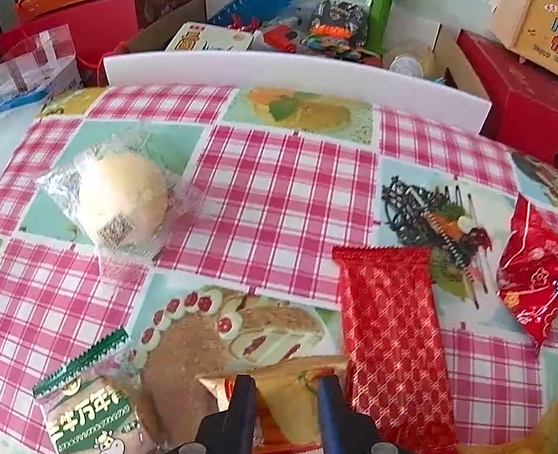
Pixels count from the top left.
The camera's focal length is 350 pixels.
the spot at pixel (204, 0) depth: 53.7 cm
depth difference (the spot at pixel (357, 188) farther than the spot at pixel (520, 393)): 8.2 cm
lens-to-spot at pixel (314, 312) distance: 18.2 cm
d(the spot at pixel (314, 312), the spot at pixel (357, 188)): 9.5 cm
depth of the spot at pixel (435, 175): 24.5 cm
